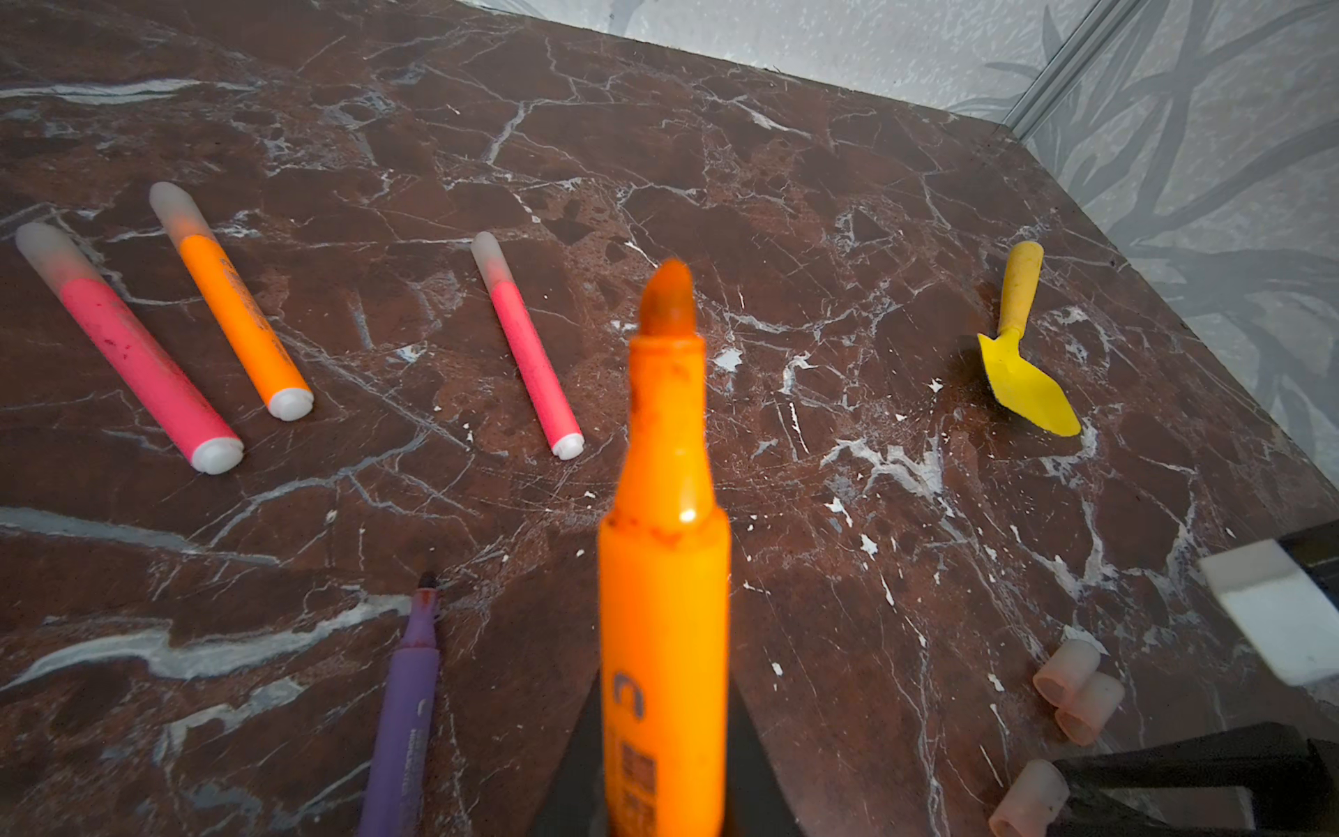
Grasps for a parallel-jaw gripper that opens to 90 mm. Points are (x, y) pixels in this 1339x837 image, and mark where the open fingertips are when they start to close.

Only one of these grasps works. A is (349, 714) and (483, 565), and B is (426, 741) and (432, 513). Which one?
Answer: B

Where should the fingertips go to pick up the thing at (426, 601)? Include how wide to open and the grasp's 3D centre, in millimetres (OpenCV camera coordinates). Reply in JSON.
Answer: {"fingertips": [[365, 631], [469, 607]], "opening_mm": 35, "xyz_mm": [-92, 70, 173]}

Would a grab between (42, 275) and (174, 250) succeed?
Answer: No

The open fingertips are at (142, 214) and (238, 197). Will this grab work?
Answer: No

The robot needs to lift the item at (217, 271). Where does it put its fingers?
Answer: [[181, 318], [279, 289]]

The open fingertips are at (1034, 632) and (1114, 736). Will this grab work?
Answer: Yes

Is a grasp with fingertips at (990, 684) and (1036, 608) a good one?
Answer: No

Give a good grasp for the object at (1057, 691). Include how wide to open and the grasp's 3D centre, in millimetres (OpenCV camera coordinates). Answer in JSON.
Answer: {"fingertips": [[1014, 615], [1134, 755]], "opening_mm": 73, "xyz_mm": [205, 126, 237]}

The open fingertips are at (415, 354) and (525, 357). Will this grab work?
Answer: No

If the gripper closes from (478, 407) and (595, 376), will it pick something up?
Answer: Yes

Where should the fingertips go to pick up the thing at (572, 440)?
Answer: [[487, 352], [554, 337]]

